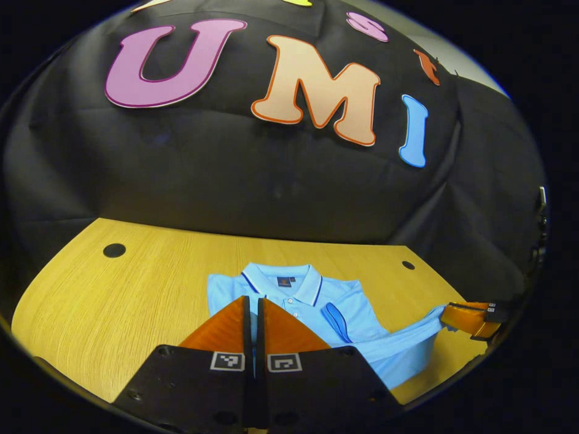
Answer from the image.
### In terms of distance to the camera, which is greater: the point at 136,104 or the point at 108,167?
The point at 108,167

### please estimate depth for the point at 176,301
24.7 centimeters

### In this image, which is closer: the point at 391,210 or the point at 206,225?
The point at 206,225

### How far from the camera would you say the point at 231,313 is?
11.3 centimeters

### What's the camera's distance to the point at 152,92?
24.6 centimeters

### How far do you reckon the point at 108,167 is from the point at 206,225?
29.8 centimeters

